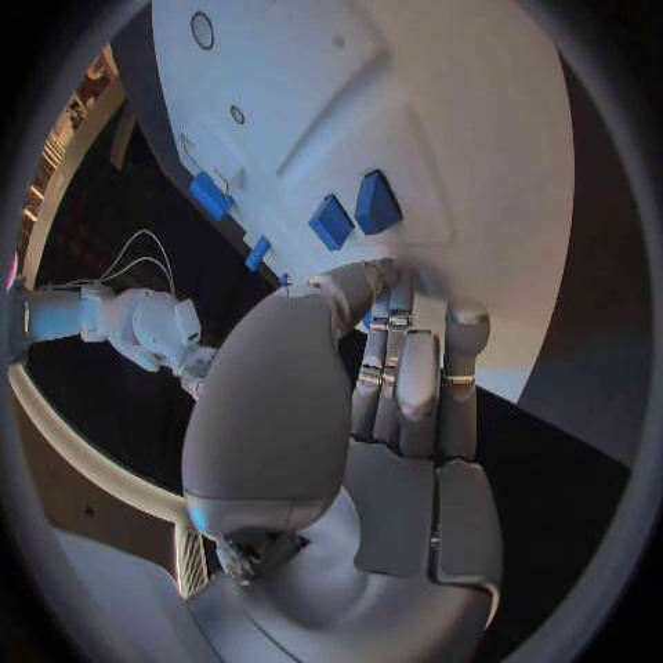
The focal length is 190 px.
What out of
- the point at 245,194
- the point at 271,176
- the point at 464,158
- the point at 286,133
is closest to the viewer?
the point at 464,158

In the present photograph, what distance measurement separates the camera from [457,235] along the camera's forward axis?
0.069m

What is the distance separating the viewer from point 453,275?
8.8 centimetres

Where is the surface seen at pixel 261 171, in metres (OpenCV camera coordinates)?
(-0.055, -0.099, 0.119)

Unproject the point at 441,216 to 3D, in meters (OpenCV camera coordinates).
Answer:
(0.045, -0.038, 0.065)

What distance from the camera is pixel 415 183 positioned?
61 mm

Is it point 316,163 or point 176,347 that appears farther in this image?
point 176,347

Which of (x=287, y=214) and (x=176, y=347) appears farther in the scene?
(x=176, y=347)

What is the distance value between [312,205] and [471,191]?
0.314 ft

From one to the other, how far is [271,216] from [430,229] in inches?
6.10

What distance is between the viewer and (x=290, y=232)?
173 mm

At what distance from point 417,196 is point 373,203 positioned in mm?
19

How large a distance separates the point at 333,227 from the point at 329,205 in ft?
0.034

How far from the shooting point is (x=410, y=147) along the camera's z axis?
51mm

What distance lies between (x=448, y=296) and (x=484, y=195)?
6.1 centimetres

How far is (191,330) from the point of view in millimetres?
220

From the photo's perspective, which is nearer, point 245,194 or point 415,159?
point 415,159

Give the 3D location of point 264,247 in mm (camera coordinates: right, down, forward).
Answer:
(-85, -82, 213)

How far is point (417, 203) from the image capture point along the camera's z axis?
6.7 centimetres

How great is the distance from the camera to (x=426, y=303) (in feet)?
0.408

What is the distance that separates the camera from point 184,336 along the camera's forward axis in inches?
8.47

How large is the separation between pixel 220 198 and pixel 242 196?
0.169 ft

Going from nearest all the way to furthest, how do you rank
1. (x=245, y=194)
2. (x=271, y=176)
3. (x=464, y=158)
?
1. (x=464, y=158)
2. (x=271, y=176)
3. (x=245, y=194)
